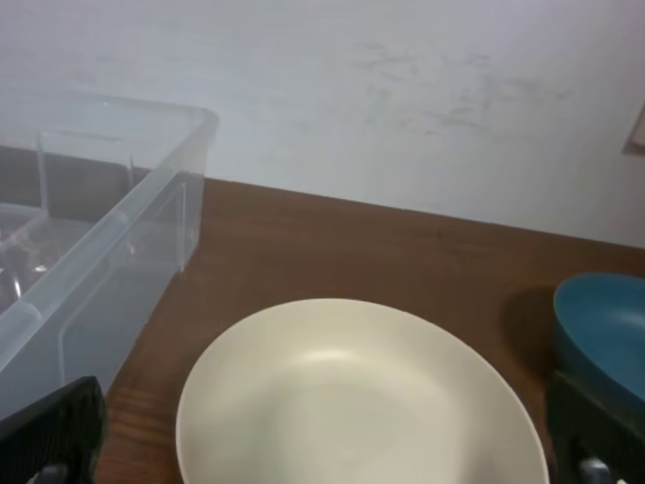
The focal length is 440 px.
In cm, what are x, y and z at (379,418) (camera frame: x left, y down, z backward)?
(-3.9, 12.2, -30.0)

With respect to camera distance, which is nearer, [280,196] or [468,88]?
[468,88]

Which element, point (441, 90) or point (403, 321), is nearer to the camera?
point (403, 321)

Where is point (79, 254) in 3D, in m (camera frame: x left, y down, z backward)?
(0.109, 0.006, -0.193)

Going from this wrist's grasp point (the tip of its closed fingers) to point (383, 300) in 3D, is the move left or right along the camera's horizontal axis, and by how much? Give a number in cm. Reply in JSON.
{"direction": "right", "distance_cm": 6.1}

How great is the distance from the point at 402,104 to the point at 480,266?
22.6 centimetres

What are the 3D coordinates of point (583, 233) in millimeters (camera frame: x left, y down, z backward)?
(-366, -12, -614)

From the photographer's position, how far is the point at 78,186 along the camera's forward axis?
463mm

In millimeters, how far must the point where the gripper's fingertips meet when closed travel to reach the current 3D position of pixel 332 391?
231

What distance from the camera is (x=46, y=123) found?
43.8cm

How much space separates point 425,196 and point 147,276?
41.0 cm

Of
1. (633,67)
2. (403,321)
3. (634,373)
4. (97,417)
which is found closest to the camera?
(97,417)

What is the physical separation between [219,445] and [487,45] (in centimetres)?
50.7

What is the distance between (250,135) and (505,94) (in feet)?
1.092

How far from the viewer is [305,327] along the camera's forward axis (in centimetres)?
32.1

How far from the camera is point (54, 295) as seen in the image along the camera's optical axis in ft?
0.553

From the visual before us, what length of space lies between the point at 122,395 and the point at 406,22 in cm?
48.6

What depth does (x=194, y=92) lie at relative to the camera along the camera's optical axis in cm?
57.9

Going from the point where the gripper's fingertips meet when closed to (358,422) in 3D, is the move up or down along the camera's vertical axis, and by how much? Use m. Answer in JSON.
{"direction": "down", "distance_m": 0.087}

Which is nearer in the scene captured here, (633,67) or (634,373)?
(634,373)

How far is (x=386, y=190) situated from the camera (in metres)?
0.615

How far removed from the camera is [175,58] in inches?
22.07

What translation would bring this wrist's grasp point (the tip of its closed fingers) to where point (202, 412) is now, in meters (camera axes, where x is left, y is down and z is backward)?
(0.068, 0.065, -0.157)

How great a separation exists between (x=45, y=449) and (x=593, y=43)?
62.1cm

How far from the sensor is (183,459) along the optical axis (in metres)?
0.215

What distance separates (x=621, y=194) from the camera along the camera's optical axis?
58.3cm

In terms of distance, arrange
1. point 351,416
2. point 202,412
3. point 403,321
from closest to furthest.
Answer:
1. point 202,412
2. point 351,416
3. point 403,321
